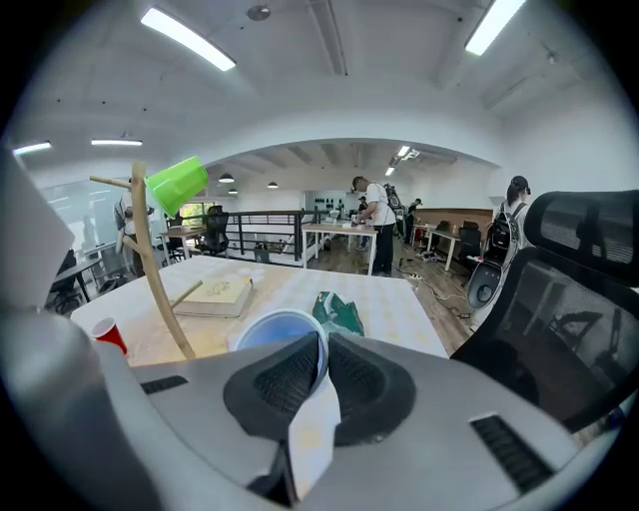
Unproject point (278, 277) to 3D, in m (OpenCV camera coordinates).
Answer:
(-0.176, 0.075, 0.579)

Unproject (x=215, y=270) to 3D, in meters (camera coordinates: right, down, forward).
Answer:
(-0.494, 0.055, 0.609)

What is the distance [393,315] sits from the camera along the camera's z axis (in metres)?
0.370

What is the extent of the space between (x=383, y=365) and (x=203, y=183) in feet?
0.899

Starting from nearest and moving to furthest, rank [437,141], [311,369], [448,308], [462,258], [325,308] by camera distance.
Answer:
[311,369], [325,308], [448,308], [437,141], [462,258]

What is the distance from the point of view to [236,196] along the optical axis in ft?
15.434

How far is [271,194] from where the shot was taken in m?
4.574

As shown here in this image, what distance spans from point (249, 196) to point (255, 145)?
8.542 ft

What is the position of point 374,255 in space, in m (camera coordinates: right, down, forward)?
(0.842, -0.048, 2.367)

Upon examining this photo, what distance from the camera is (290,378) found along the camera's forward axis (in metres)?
0.073

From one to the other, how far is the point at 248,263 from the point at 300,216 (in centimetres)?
202.8

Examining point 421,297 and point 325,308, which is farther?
point 421,297

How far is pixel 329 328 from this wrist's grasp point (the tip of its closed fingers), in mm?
139

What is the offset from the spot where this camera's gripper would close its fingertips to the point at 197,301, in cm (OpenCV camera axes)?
(-31.6, 5.7, 20.9)

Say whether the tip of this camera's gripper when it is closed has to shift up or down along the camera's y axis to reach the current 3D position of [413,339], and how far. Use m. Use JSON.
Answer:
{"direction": "down", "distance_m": 0.128}

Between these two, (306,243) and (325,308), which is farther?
(306,243)

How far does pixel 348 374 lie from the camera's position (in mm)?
79

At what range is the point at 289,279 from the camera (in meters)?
0.566

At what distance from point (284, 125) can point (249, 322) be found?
3.201m

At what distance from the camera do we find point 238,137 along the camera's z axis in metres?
2.346

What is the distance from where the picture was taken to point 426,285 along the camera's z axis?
2.132m

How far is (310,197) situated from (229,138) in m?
2.813

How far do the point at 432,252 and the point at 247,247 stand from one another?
4.647m

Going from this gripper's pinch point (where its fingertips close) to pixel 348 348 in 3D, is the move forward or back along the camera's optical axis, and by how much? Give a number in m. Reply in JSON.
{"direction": "back", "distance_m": 0.024}

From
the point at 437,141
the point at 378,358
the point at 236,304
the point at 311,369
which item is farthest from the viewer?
the point at 437,141

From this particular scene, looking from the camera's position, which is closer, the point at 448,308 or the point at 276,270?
the point at 276,270

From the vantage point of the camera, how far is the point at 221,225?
7.671 feet
